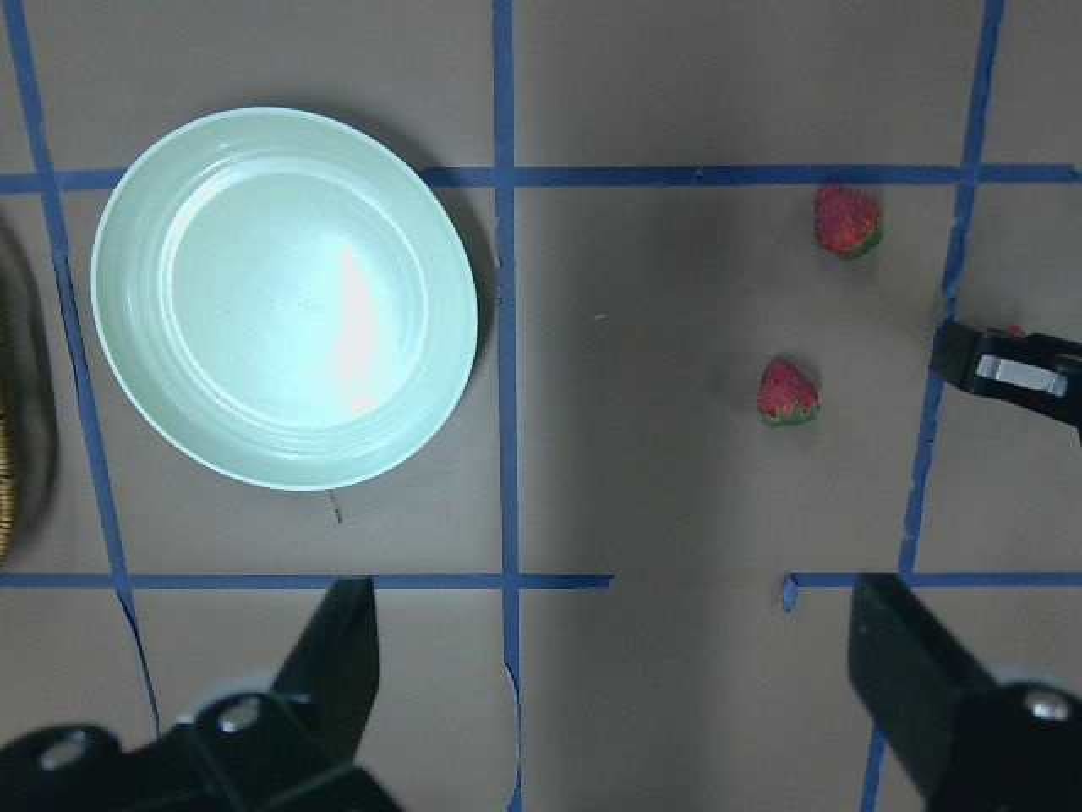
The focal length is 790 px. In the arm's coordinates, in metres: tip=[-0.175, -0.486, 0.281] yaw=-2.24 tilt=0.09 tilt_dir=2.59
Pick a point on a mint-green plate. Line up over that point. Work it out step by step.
Mint-green plate: at (283, 298)
Where the gripper would land: (581, 323)
Offset right in the picture: about -0.159 m
Offset up in the picture: about 0.016 m
Picture right, in the arm's axes = (cos(yaw), sin(yaw)) = (cos(-2.24), sin(-2.24)) = (-0.620, -0.784)
Picture up, in the arm's axes = (-sin(yaw), cos(yaw)) = (0.784, -0.620)
Move = offset right * picture right + offset up * picture up = -0.159 * (-0.620, -0.784) + 0.016 * (0.784, -0.620) = (0.111, 0.115) m
New position = tip + move = (-0.175, -0.486) + (0.111, 0.115) = (-0.064, -0.371) m
Length of the move = sqrt(0.111^2 + 0.115^2) = 0.160 m
Lined up before moving (within 0.02 m)? 0.160 >= 0.02, so no
